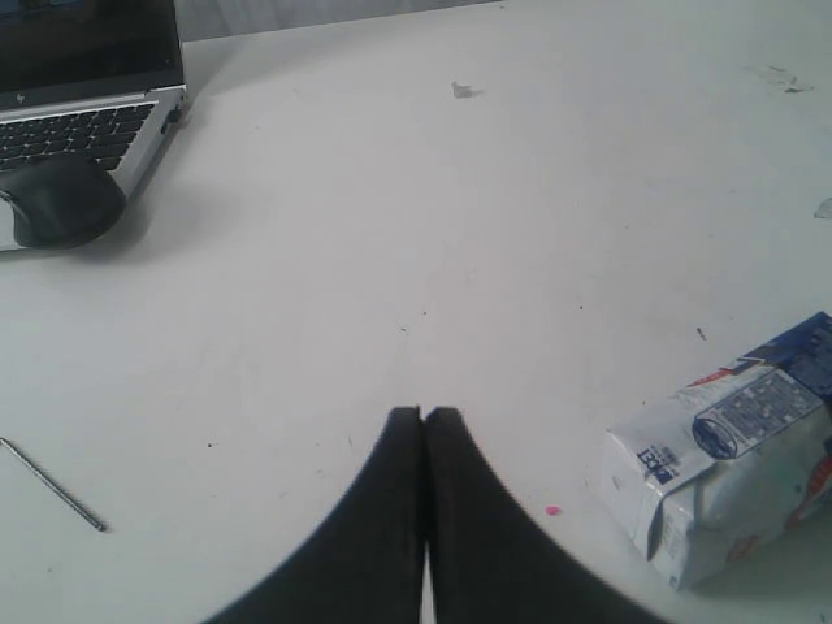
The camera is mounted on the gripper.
Question: What is the lateral distance, with direction, from the gripper tips to the black mouse @ [65, 200]? Tell me briefly.
Answer: Should be 0.215 metres left.

Question: How far must you still advance to be level with the thin metal rod @ [35, 471]? Tell me briefly.
Answer: 0.142 metres.

Question: Could you tell me the side and height adjustment to line the gripper up with the thin metal rod @ [35, 471]? Answer in a sentence.
Answer: Shift it 0.172 metres left and 0.109 metres down.

Question: how far till the fingertips are even with the black mouse @ [65, 200]
Tell me briefly.
Answer: Still 0.288 metres.

